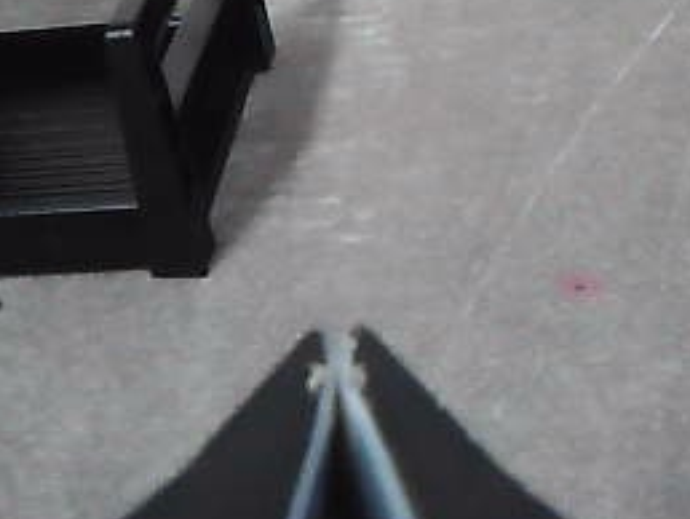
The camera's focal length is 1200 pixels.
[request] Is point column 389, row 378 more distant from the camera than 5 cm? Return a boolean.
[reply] true
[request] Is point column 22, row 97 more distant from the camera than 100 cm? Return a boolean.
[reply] false
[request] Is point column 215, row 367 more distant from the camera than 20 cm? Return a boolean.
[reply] true
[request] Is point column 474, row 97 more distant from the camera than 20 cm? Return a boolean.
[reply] true
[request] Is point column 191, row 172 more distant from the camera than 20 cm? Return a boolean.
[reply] true
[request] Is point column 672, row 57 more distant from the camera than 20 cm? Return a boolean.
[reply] true
